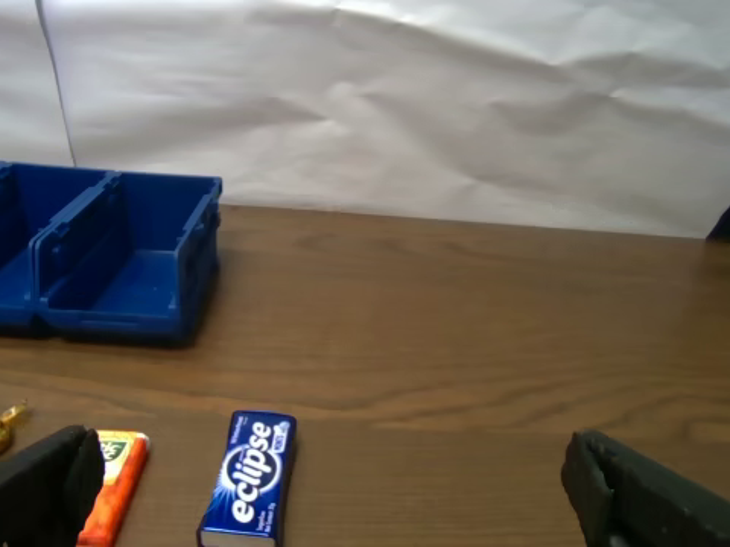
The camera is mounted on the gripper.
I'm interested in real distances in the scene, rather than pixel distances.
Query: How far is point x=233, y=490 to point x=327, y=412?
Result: roughly 3.7in
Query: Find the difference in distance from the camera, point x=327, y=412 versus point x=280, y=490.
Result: roughly 3.1in
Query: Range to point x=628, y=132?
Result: roughly 23.1in
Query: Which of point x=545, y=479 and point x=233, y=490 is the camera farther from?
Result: point x=545, y=479
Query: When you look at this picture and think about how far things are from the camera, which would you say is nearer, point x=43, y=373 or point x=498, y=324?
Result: point x=43, y=373
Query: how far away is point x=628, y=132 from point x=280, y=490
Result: roughly 21.8in
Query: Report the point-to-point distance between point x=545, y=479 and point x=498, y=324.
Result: roughly 6.3in
